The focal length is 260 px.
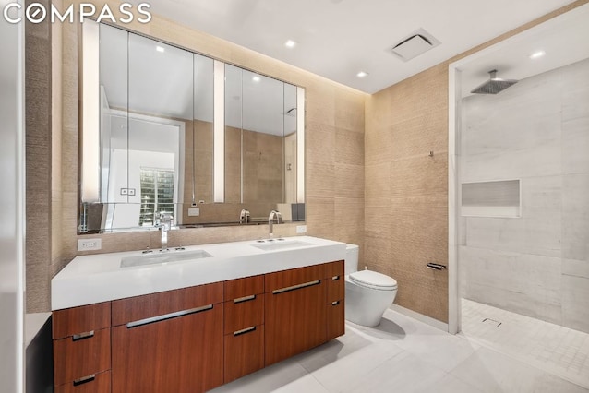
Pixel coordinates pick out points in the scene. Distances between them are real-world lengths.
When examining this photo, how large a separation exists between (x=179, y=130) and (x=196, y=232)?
0.81 metres

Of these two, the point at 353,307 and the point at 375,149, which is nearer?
the point at 353,307

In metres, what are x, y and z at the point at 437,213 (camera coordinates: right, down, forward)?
(1.36, 0.16, 2.46)

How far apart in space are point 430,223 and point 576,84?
1.82m

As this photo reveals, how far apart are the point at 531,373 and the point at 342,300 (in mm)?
1356

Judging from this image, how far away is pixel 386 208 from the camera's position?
2.94 m

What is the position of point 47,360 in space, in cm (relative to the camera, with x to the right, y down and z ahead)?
(-123, 82, 129)

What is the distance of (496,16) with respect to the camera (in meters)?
1.83

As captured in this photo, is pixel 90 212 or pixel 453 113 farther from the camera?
pixel 453 113

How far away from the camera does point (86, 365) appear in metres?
1.24

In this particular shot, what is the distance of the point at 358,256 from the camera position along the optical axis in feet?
9.99

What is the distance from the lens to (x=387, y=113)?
9.72ft

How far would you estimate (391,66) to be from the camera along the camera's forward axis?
2.50 meters

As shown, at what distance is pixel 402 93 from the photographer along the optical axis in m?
2.79

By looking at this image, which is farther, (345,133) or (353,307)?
(345,133)

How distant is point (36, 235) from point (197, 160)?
3.47 ft

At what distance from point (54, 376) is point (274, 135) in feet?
7.11

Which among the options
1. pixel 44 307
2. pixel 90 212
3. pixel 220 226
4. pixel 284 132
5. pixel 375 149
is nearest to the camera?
pixel 44 307

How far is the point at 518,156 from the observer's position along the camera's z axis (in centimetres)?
276

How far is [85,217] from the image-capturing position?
1.67 meters

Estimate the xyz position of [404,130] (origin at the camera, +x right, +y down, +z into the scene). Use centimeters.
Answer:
(118, -70, 276)

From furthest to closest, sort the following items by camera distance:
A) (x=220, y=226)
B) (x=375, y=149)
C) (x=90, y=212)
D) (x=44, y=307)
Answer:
(x=375, y=149) → (x=220, y=226) → (x=90, y=212) → (x=44, y=307)

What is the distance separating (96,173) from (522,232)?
386cm
